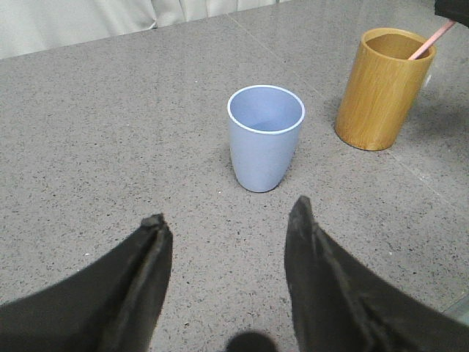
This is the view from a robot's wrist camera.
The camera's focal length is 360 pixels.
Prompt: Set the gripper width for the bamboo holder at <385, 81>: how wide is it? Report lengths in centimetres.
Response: about 7.8 centimetres

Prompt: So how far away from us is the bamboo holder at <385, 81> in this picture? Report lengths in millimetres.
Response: about 404 millimetres

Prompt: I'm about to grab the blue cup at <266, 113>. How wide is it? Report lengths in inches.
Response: about 2.7 inches

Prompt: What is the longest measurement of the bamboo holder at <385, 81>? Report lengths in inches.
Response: about 5.9 inches

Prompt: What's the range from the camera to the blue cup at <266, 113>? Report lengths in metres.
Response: about 0.410 metres

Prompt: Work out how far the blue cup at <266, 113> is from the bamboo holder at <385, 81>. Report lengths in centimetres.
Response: about 13.6 centimetres

